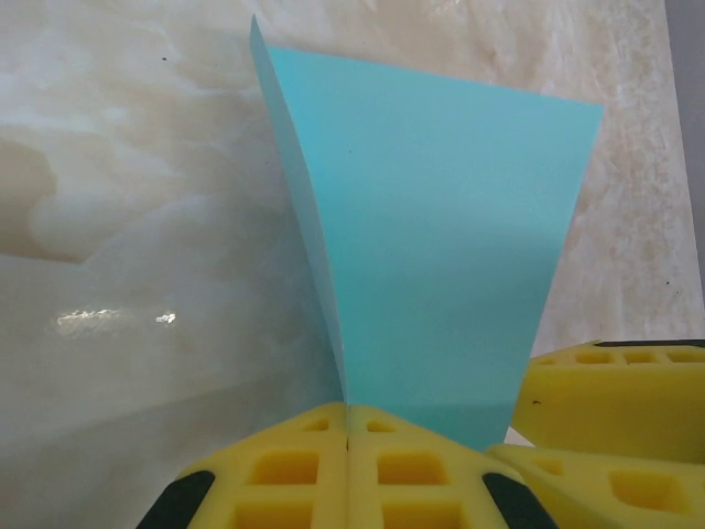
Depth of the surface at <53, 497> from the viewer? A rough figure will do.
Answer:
9 cm
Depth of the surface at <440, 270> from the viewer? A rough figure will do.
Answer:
12 cm
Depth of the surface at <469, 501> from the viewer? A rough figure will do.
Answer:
6 cm
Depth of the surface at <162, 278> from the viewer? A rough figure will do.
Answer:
10 cm
